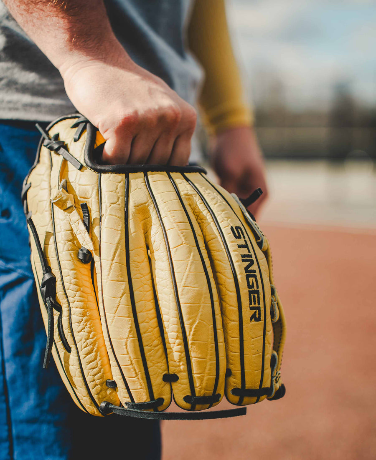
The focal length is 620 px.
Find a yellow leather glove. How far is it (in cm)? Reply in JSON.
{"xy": [149, 282], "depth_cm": 54.4}
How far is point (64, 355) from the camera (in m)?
0.57
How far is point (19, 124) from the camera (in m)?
0.61
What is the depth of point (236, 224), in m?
0.57
